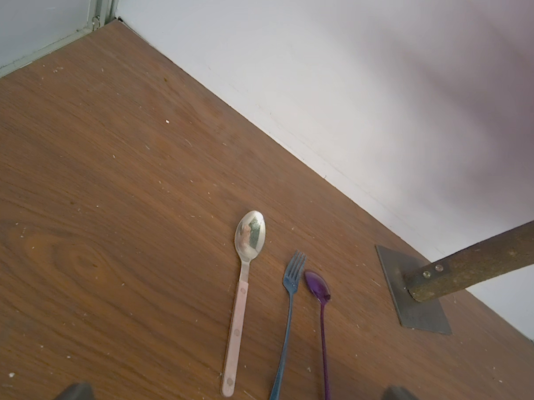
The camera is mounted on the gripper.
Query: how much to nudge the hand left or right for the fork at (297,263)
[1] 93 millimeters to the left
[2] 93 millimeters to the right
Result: 2
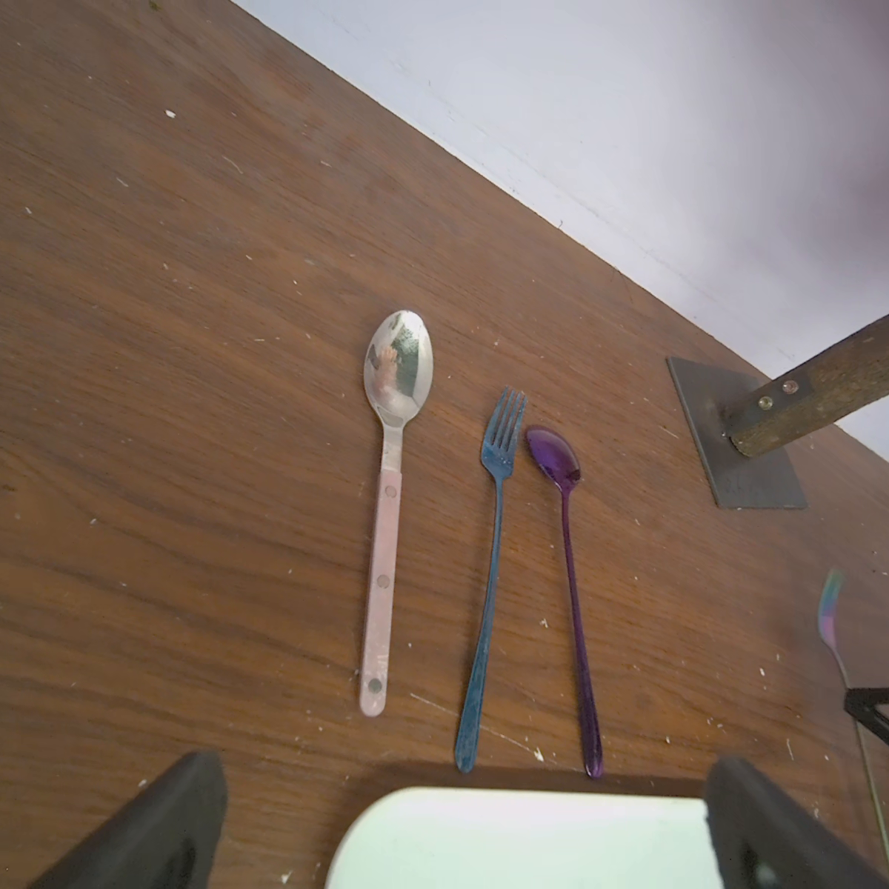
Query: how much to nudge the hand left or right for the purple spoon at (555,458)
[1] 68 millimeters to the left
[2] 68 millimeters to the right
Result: 2
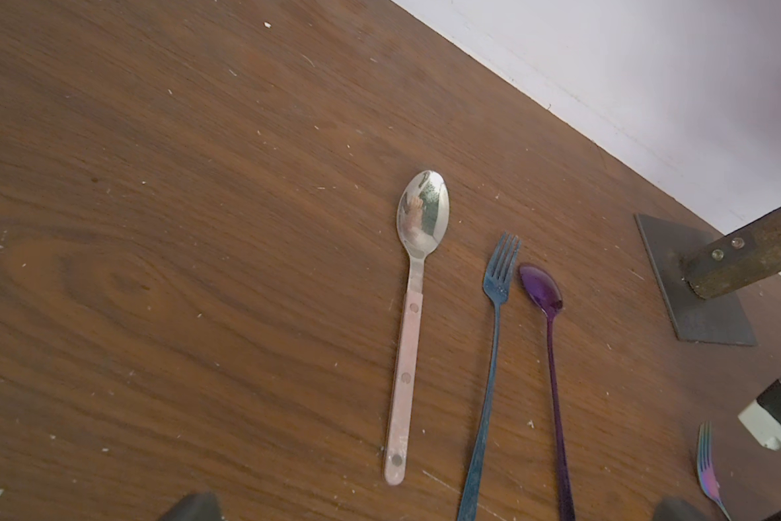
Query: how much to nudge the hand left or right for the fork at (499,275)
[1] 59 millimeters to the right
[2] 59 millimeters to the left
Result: 1
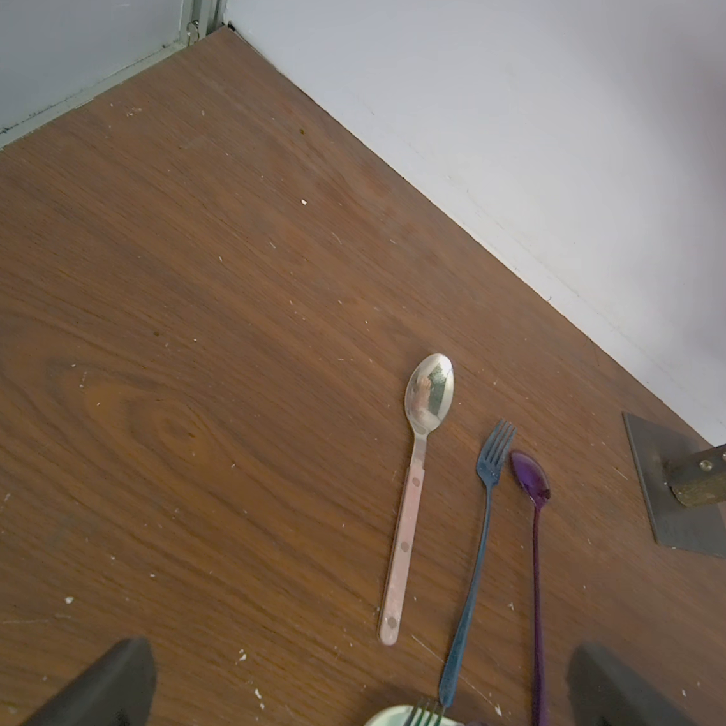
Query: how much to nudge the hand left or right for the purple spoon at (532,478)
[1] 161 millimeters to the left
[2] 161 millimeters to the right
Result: 2
